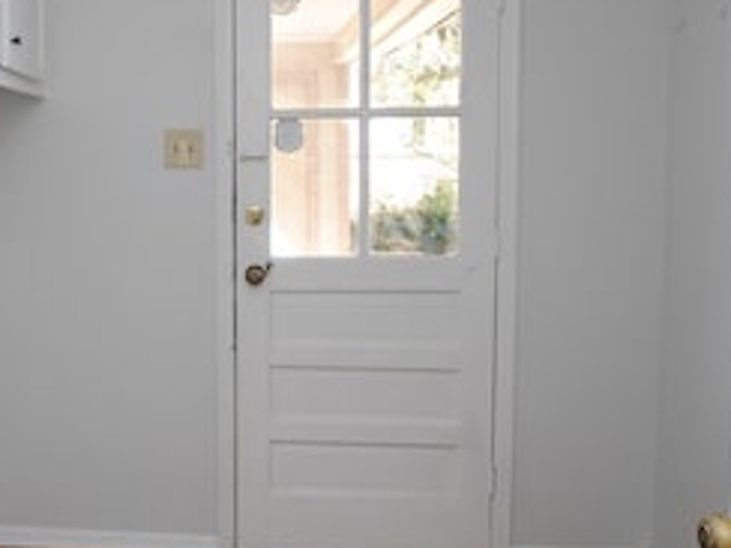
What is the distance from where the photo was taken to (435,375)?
2.79 meters

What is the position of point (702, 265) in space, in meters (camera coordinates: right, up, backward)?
(0.88, 0.04, -2.60)

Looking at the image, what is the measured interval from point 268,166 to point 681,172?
1.21 m

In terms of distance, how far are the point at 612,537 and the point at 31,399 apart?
1.91 meters

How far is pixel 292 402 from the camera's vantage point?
273cm

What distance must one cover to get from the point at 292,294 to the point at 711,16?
4.61 ft

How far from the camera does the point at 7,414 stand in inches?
101

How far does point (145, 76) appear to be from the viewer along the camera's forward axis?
249 centimetres

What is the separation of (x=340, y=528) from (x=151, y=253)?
1096 millimetres

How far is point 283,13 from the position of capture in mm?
2564

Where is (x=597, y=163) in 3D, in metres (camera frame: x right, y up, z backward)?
(0.67, 0.35, -2.77)

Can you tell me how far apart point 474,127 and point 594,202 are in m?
0.43

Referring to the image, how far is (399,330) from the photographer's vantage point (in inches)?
109

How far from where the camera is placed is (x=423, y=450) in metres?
2.83

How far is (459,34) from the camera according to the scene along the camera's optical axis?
2.65m

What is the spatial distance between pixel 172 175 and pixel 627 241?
143 cm

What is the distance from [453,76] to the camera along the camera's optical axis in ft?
8.77

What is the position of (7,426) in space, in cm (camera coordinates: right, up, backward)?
(-120, -52, -258)
